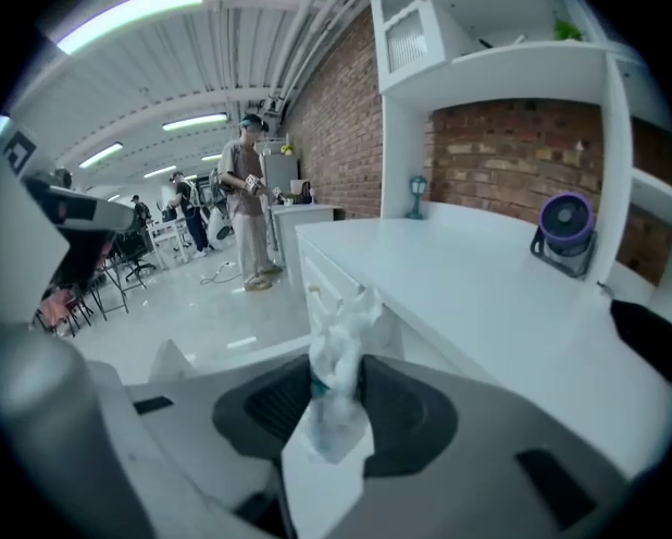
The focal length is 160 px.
When you look at this picture and think about how far things are from the camera, which would you say is nearer, the spot at 415,326 or the spot at 197,297?

spot at 415,326

From the spot at 338,286, how far is the spot at 345,205? Report lengths in cm. Just the number.

131

Depth-wise, the spot at 338,286 or the spot at 399,352: which comes first?

spot at 399,352

Measure the spot at 399,352 to the spot at 415,326, straight line. Report lengths in cm. Just the number.

12

is the spot at 345,205 closer than 300 cm to the camera

Yes.

